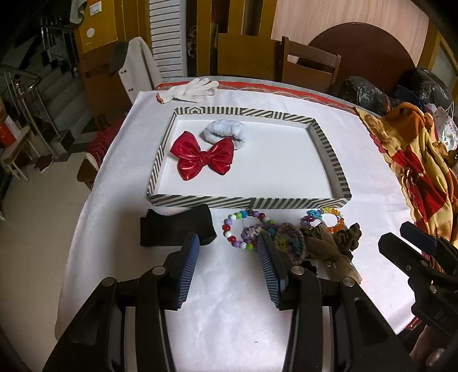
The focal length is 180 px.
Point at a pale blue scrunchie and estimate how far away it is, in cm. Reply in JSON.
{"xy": [226, 133], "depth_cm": 30.5}
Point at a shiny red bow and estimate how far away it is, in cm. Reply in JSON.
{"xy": [202, 156], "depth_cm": 28.8}
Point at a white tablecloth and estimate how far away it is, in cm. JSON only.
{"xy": [217, 315], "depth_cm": 18.3}
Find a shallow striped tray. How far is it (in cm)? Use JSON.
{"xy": [200, 202], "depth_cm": 24.3}
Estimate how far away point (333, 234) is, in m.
0.25
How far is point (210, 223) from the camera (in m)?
0.22
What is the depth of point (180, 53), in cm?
77.8
